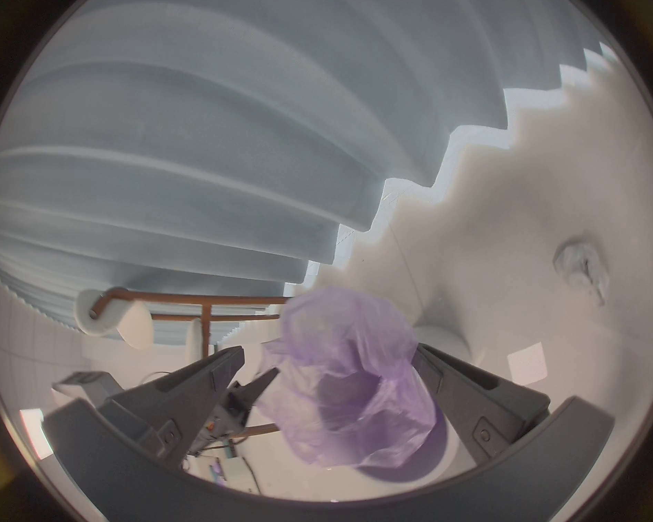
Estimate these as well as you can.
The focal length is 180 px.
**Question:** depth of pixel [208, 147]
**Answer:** It's roughly 0.218m from the lens.

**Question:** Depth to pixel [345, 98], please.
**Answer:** It's roughly 0.181m from the lens.

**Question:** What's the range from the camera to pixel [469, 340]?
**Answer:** Maybe 0.275m.

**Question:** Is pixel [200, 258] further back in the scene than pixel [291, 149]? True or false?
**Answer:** true

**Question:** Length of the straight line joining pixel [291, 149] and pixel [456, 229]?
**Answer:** Estimated: 0.369m.

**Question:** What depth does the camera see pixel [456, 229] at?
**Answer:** 0.328m or so.

